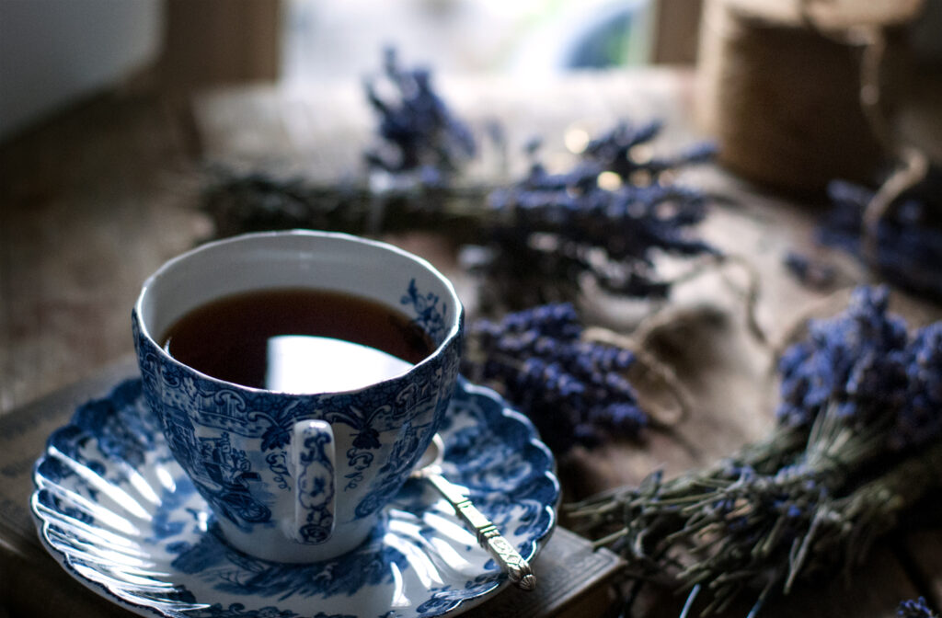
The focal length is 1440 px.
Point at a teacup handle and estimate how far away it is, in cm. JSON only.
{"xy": [313, 480], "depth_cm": 36.1}
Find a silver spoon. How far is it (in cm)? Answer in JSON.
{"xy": [474, 518], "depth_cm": 40.3}
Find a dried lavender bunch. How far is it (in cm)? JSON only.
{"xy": [587, 234], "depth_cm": 58.6}
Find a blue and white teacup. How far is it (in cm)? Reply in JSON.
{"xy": [285, 434], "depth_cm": 37.3}
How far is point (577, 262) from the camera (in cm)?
59.0
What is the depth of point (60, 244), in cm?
60.7
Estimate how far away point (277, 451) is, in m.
0.376
